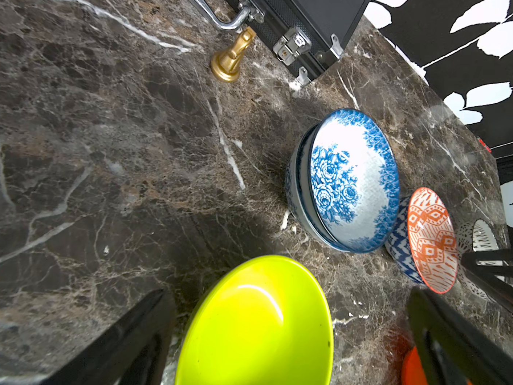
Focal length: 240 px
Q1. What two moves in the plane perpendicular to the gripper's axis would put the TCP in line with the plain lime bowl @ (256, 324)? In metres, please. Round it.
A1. 0.03 metres left; 0.11 metres down

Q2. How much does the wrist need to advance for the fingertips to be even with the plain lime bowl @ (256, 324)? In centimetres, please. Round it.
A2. roughly 6 centimetres

